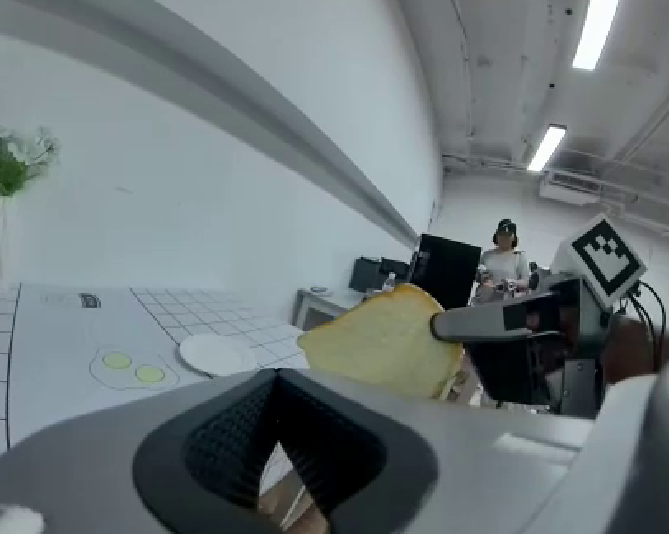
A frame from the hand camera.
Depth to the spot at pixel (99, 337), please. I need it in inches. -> About 12.4 inches.
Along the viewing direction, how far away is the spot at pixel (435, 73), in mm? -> About 2332 millimetres from the camera.
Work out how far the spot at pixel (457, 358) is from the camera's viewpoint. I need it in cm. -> The spot at pixel (457, 358) sits about 20.4 centimetres away.
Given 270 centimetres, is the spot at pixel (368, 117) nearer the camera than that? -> yes
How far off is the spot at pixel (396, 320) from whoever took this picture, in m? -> About 0.226 metres.
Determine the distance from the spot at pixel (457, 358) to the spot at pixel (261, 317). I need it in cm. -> 63.2 centimetres or so.
